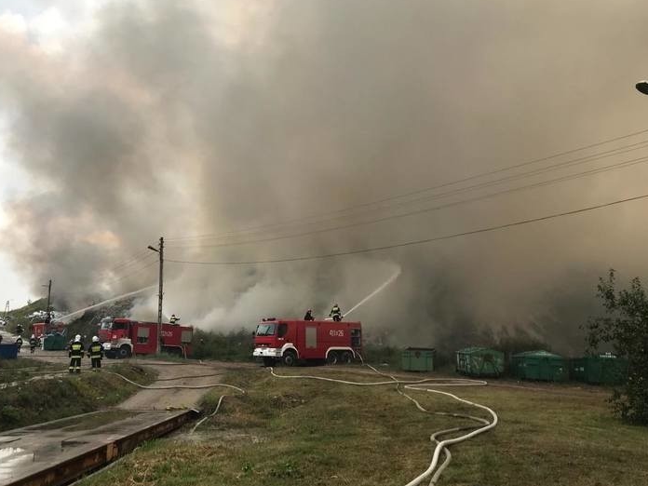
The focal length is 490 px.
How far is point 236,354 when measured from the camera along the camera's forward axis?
40.2 meters

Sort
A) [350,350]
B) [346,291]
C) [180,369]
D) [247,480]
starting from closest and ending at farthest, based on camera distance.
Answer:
[247,480] → [180,369] → [350,350] → [346,291]

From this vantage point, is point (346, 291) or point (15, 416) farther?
point (346, 291)

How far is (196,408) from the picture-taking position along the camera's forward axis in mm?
14079

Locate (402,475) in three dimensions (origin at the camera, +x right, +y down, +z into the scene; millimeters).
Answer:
(996, 2947, 6202)

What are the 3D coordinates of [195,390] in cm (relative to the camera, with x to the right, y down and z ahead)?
(-469, 543, 1798)

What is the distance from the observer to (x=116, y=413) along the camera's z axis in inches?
504

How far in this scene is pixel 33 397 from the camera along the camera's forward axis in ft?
42.2

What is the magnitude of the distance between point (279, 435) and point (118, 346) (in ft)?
98.1

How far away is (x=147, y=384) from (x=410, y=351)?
1503cm

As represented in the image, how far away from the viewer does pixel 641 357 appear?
11.4 metres

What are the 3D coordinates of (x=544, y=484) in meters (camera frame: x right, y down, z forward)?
(2.54, 2.79, 5.66)

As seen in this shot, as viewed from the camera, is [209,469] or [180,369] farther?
[180,369]

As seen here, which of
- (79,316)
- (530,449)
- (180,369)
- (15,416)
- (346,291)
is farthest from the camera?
(79,316)

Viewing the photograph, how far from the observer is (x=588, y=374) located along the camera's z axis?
2601 cm

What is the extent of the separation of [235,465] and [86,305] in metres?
81.6

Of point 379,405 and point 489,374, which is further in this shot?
point 489,374

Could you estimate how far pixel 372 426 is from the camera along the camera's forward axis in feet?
33.9

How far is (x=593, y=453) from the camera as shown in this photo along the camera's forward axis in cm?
728

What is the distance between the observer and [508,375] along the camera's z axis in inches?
1076

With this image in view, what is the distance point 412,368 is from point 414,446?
20721 mm

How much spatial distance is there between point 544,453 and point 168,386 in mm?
15265

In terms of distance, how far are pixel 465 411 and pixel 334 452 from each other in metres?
5.36
